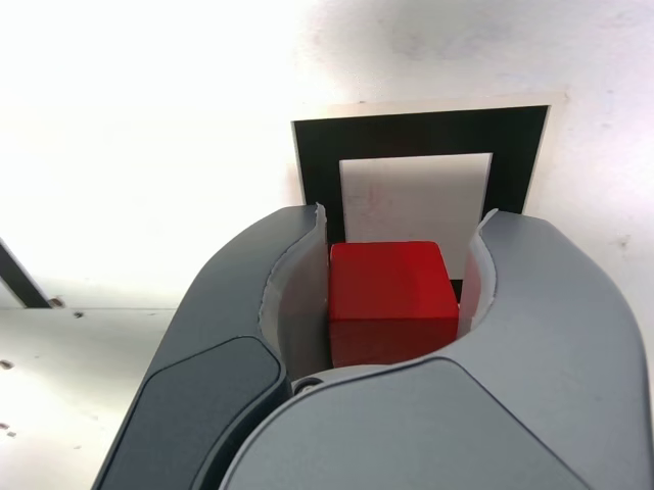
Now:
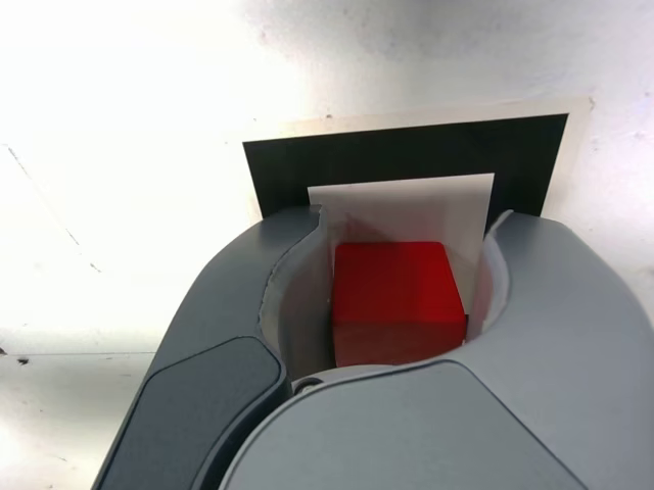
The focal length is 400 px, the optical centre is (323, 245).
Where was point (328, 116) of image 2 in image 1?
[361, 102]
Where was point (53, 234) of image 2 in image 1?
[125, 195]
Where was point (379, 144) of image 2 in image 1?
[400, 126]
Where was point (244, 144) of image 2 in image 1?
[294, 122]
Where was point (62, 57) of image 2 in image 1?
[160, 49]
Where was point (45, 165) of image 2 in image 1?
[130, 136]
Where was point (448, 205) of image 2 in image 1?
[453, 179]
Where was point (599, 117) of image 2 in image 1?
[573, 110]
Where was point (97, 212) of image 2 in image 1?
[165, 177]
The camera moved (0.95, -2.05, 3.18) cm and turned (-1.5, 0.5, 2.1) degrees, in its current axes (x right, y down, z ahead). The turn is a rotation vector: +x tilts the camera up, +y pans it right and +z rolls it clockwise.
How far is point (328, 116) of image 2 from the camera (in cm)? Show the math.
Same point in image 1: (361, 102)
Lens distortion: small
Without the rotation = (361, 102) rotated by (1.5, -0.5, -2.1) degrees = (352, 89)
Shift in y = 89 - 116 = -27 px
Pixels from centre = 89 - 245 = -156 px
Depth = (focal length * move down - pixels from centre * move ahead) / shift = (400 * (-2.05) - (-156) * 3.18) / (-27) = (-820 - (-496.08)) / (-27) = -323.92 / (-27) = 12.0 cm
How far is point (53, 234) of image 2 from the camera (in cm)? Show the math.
Same point in image 1: (125, 195)
Lens distortion: small
Without the rotation = (125, 195) rotated by (1.5, -0.5, -2.1) degrees = (118, 192)
Shift in x = 118 - 53 = 65 px
Pixels from centre = 118 - 323 = -205 px
Depth = (focal length * move right - pixels from centre * move ahead) / shift = (400 * 0.95 - (-205) * 3.18) / 65 = (380 - (-651.9)) / 65 = 1031.9 / 65 = 15.9 cm
